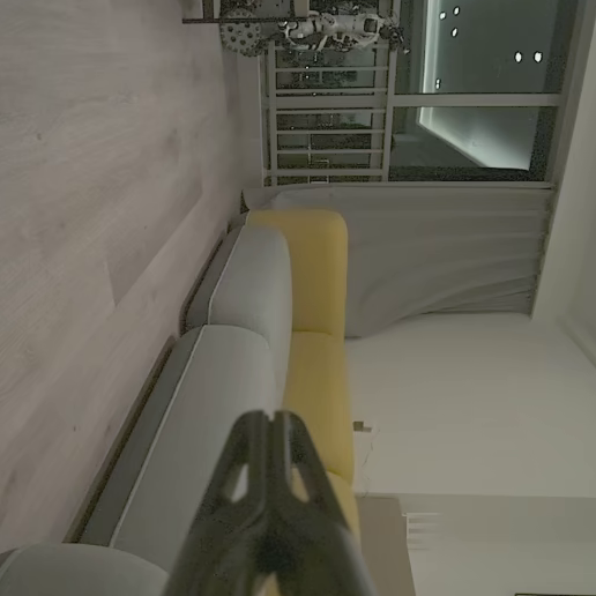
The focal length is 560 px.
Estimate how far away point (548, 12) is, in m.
3.614
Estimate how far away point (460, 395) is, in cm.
330.0
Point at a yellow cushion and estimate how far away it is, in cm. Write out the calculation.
Position in the image: (315, 231)
Endpoints: (298, 210), (298, 330)
Size in pixels = 330 − 210 = 120 px
True size ≈ 67.5 cm
Distance from the camera = focal length × true size / size in pixels = 560 × 67.5 / 120 = 315.0 cm
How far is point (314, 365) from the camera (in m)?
2.901
